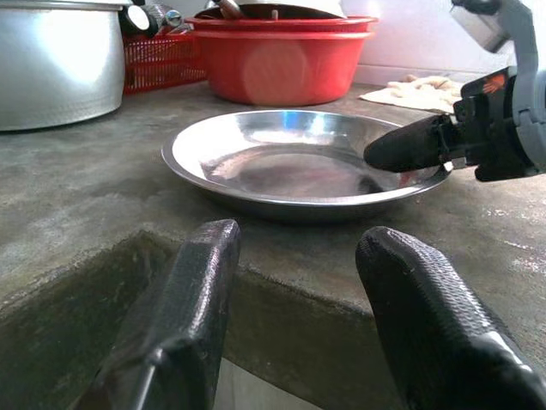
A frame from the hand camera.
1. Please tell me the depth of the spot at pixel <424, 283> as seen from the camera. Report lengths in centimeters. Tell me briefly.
The distance from the camera to the spot at pixel <424, 283> is 6.6 cm.
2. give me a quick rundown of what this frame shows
A wrist-camera view of black gripper fingers in front of a shiny metal plate on a grey counter, with another gripper reaching in from the right and a red tub and metal pot behind.
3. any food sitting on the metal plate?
No, there's no food on it.
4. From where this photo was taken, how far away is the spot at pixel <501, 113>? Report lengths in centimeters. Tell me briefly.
The estimated depth of the spot at pixel <501, 113> from the camera is 17.8 cm.
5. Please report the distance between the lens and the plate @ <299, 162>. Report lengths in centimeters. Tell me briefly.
The z-distance from the camera to the plate @ <299, 162> is 28.0 cm.
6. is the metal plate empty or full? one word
Empty
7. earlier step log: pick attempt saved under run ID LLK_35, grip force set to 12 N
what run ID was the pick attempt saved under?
The pick attempt was saved under run ID LLK_35.
